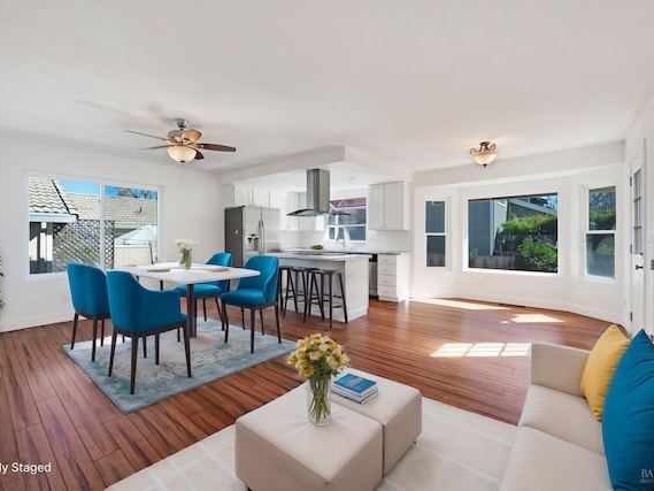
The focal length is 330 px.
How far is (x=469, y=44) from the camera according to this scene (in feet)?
7.41

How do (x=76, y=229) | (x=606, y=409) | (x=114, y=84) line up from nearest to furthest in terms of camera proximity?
(x=606, y=409)
(x=114, y=84)
(x=76, y=229)

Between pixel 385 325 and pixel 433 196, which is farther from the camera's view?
pixel 433 196

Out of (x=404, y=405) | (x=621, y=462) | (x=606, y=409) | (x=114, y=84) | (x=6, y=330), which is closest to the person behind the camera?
(x=621, y=462)

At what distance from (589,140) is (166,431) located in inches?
225

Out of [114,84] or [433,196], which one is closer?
[114,84]

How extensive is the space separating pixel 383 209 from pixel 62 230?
535 cm

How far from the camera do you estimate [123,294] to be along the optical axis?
252 centimetres

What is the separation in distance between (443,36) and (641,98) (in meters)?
2.38

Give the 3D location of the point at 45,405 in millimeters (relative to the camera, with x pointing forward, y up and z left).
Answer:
(2286, -1149, 2028)

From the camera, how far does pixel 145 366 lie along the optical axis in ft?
9.75

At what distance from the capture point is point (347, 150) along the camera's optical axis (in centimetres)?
469

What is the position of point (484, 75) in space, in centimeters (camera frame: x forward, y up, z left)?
(270, 137, -126)

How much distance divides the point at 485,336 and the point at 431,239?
289 centimetres

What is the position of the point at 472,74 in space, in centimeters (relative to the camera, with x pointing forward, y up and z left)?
(268, 137, -116)

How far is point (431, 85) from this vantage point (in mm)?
2862

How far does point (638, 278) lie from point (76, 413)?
5421 millimetres

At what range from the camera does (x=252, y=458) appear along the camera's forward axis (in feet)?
4.83

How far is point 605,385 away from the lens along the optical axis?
158 cm

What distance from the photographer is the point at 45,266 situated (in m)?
4.51

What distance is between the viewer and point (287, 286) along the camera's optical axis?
515cm

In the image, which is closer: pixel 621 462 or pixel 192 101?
pixel 621 462

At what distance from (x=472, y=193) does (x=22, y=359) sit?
7082 mm
